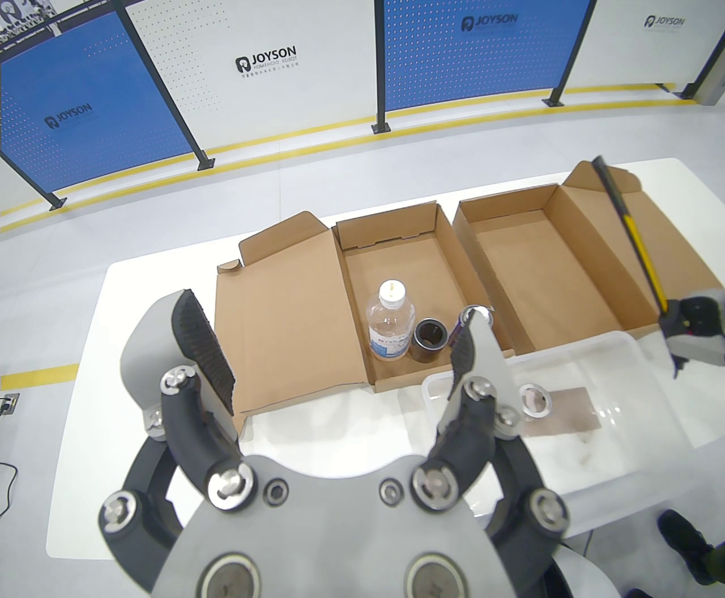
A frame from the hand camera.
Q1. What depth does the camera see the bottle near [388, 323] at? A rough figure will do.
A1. Roughly 35cm from the viewpoint.

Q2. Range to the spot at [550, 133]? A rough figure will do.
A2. About 199cm from the camera.

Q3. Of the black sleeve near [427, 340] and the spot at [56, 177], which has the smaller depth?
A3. The black sleeve near [427, 340].

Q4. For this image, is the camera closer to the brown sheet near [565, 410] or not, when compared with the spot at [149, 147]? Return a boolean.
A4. True

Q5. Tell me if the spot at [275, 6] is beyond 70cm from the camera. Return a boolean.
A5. True

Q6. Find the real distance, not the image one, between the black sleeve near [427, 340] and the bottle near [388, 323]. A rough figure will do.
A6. That's roughly 11cm.

